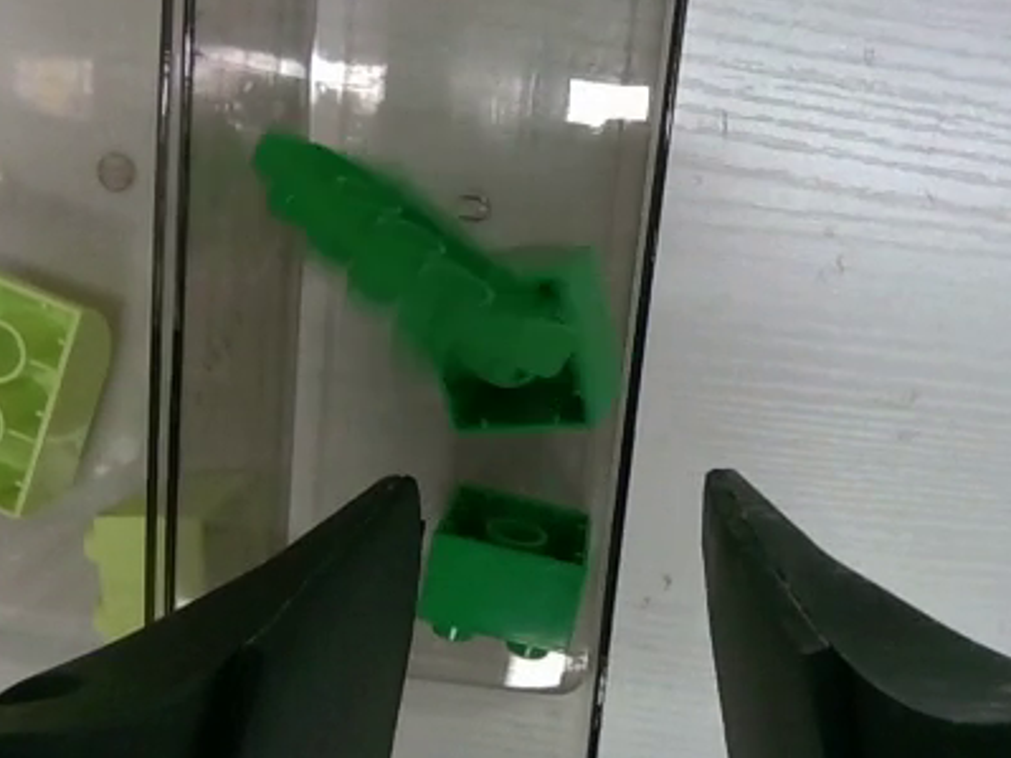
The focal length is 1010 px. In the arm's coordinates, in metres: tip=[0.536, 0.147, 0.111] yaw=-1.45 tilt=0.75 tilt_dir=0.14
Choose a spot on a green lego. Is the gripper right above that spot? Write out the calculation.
Green lego: pixel (502, 579)
Going straight down, the gripper lands at: (575, 431)
Gap right in the image ≈ -0.015 m
Gap up in the image ≈ -0.029 m
Image right, in the arm's axes = (cos(yaw), sin(yaw)) = (cos(-1.45), sin(-1.45)) = (0.121, -0.993)
Image up, in the arm's axes = (-sin(yaw), cos(yaw)) = (0.993, 0.121)
Move = gap right × image right + gap up × image up = -0.015 × (0.121, -0.993) + (-0.029) × (0.993, 0.121) = (-0.031, 0.011) m
Target = tip + move = (0.536, 0.147) + (-0.031, 0.011) = (0.505, 0.158) m
Length of the move = √((-0.031)² + 0.011²) = 0.033 m
Lined up (within 0.02 m)? 0.033 ≥ 0.02, so no
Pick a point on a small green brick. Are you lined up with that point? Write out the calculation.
Small green brick: pixel (8, 358)
Going straight down, the gripper lands at: (575, 431)
Gap right in the image ≈ -0.115 m
Gap up in the image ≈ 0.015 m
Image right, in the arm's axes = (cos(yaw), sin(yaw)) = (cos(-1.45), sin(-1.45)) = (0.121, -0.993)
Image up, in the arm's axes = (-sin(yaw), cos(yaw)) = (0.993, 0.121)
Move = gap right × image right + gap up × image up = -0.115 × (0.121, -0.993) + 0.015 × (0.993, 0.121) = (0.001, 0.116) m
Target = tip + move = (0.536, 0.147) + (0.001, 0.116) = (0.537, 0.263) m
Length of the move = √(0.001² + 0.116²) = 0.116 m
Lined up (within 0.02 m)? 0.116 ≥ 0.02, so no
